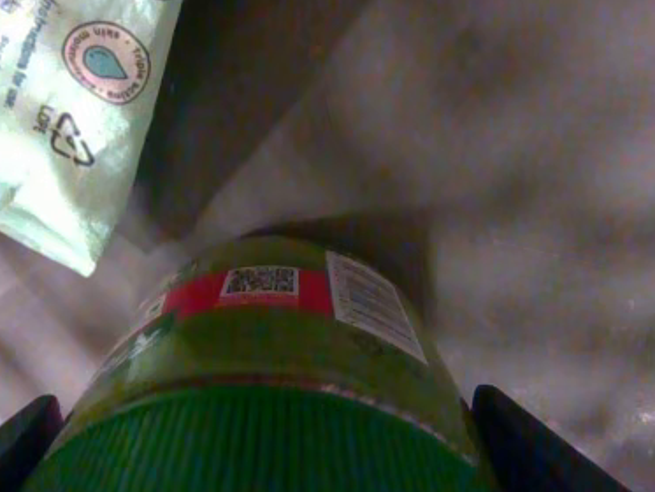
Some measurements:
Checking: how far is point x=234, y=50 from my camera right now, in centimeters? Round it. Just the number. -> 11
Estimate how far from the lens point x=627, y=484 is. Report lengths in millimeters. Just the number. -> 140
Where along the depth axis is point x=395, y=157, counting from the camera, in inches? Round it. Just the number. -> 5
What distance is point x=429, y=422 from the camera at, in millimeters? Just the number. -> 73
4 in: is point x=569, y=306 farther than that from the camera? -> Yes.
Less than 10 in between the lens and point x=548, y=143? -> Yes.
